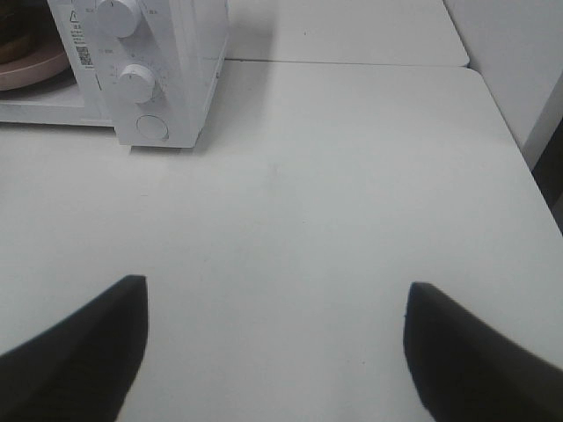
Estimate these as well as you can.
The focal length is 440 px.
Question: How far off is the microwave at <132, 66> from whoever took this picture? I need it in centimeters.
Answer: 45.2

Question: In the picture from the camera on the wrist, what's the up/down difference between the round button at <120, 17> and the gripper's direction line? I need it in centimeters.
Answer: up: 8.0

Question: Determine the lateral and vertical displacement of the end effector required to align it with the microwave at <132, 66> in the tool frame. I need it in centimeters.
Answer: left: 14.5; up: 3.4

Question: Relative to the gripper, how far over to the left or right is the round button at <120, 17>? I need it in centimeters.
Answer: left: 14.0

Question: Determine if the end effector, advanced 20 cm along its pointing direction, would still be short of the round button at <120, 17>. Write 1 for yes and 0 for no.
Answer: 1

